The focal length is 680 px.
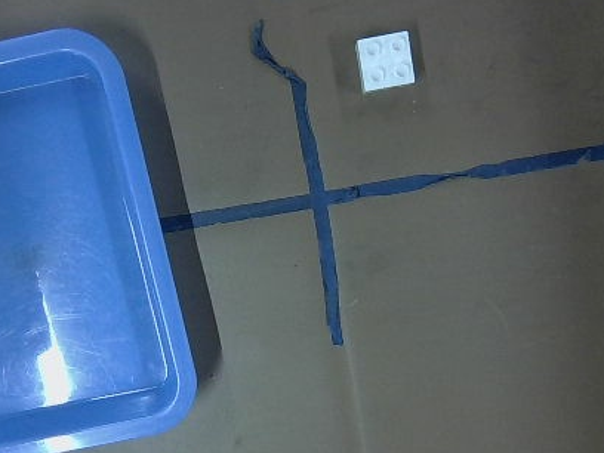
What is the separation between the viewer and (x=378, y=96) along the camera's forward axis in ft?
1.491

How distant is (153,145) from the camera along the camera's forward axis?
0.459 meters

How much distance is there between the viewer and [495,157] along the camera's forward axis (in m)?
0.459

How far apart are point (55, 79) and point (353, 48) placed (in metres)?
0.195

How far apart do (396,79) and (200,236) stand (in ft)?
0.539

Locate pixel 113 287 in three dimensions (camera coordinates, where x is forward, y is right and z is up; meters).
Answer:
(0.469, -0.130, -0.042)

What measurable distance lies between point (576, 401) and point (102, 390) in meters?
0.334

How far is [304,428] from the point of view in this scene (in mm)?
481

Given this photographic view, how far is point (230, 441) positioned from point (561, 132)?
0.312m

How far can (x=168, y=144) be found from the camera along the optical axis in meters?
0.458

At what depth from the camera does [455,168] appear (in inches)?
18.10

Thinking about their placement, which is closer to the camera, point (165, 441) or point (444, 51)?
point (444, 51)

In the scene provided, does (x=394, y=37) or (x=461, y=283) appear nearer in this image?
(x=394, y=37)

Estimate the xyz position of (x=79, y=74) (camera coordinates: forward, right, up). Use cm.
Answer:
(44.8, -14.4, 9.8)

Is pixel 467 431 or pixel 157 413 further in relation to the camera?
pixel 467 431

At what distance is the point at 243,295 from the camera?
47.0 cm

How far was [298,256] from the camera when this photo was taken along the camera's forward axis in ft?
1.532

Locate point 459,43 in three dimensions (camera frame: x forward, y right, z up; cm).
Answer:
(45.1, 10.2, 11.9)

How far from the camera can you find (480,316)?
0.471m

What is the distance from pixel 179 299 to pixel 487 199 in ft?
0.723

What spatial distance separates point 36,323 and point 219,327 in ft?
0.417
